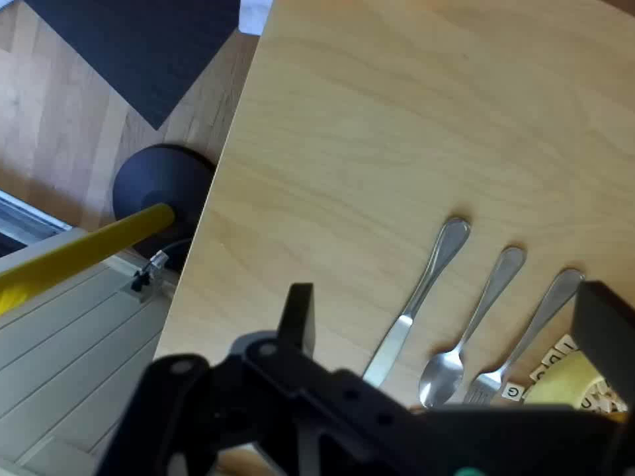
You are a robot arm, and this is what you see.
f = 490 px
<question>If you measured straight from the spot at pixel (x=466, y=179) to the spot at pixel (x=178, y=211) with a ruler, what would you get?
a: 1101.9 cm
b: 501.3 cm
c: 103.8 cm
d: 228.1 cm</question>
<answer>c: 103.8 cm</answer>
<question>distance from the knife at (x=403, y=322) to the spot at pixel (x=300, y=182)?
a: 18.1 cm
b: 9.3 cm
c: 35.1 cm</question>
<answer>a: 18.1 cm</answer>
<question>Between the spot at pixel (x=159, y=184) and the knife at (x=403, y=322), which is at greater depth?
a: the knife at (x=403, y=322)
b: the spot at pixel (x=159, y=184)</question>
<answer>b: the spot at pixel (x=159, y=184)</answer>
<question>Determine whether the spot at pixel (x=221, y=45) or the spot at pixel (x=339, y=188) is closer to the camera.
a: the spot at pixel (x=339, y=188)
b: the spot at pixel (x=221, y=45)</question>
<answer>a: the spot at pixel (x=339, y=188)</answer>
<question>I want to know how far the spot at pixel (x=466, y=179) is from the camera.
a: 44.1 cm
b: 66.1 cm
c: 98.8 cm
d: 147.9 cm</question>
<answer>a: 44.1 cm</answer>
